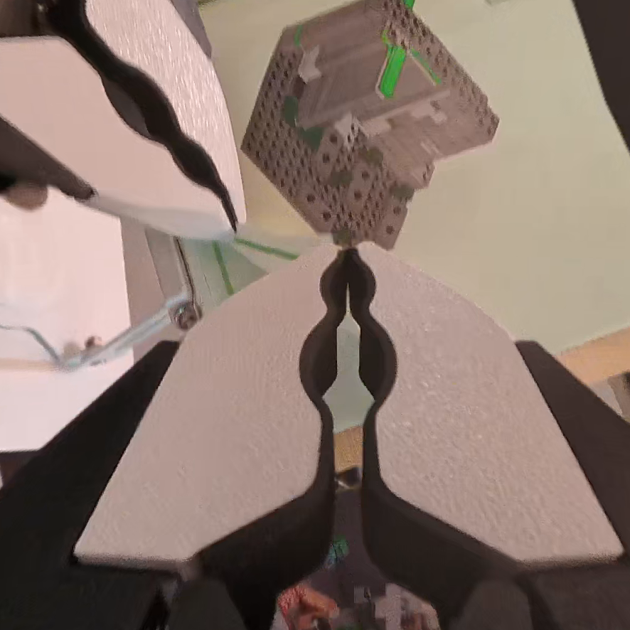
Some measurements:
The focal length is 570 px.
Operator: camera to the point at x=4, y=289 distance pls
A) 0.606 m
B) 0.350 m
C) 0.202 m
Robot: B
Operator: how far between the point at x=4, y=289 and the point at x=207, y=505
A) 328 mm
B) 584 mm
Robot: A
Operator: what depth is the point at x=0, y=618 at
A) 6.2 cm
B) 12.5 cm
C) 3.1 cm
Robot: A
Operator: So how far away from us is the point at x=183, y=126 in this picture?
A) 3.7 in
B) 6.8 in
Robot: B
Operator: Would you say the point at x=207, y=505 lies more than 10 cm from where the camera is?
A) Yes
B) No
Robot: B
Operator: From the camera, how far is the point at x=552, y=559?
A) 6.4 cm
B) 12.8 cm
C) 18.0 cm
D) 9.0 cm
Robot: A
